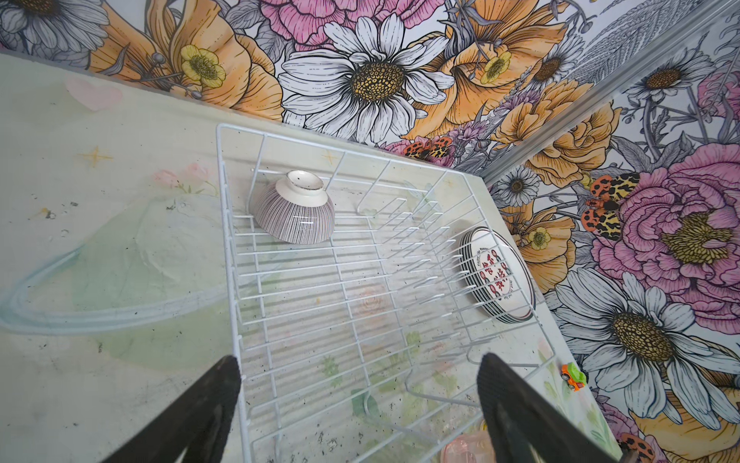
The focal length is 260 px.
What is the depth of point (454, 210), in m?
0.667
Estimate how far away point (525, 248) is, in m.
0.805
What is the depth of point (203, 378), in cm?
8.1
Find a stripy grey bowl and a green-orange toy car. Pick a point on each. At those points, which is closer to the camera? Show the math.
Stripy grey bowl: pixel (289, 216), depth ≈ 31.9 cm
Green-orange toy car: pixel (576, 380), depth ≈ 56.2 cm
Comparison: 31.9 < 56.2
Answer: stripy grey bowl
